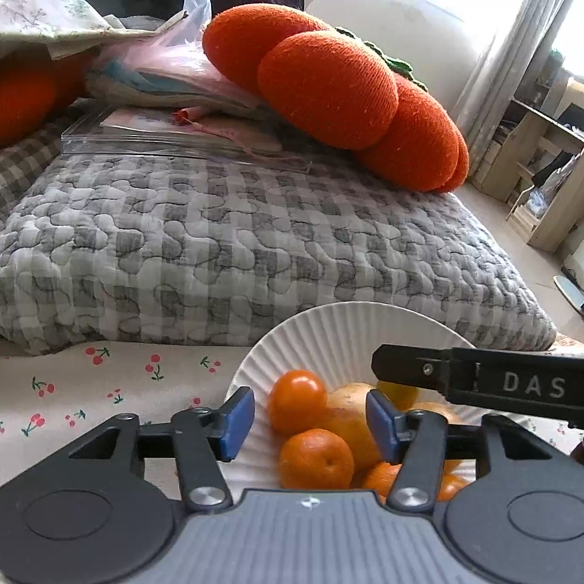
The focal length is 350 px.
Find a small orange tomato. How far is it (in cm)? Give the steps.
Location: (297, 400)
Edges: (266, 411), (326, 391)
Size in the image = √((326 - 266)² + (411 - 391)²) = 63 px
True size ≈ 3.3 cm
Distance from the camera = focal length × true size / size in the image = 350 × 3.3 / 63 = 18.3 cm
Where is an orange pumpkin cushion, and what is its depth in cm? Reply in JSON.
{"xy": [334, 93], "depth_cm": 24.1}
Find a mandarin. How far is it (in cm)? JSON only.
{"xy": [316, 458], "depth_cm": 14.8}
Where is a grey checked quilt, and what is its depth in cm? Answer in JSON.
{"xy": [237, 241], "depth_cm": 22.1}
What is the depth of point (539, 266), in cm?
148.1
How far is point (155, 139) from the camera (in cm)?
26.9
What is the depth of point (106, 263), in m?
0.182
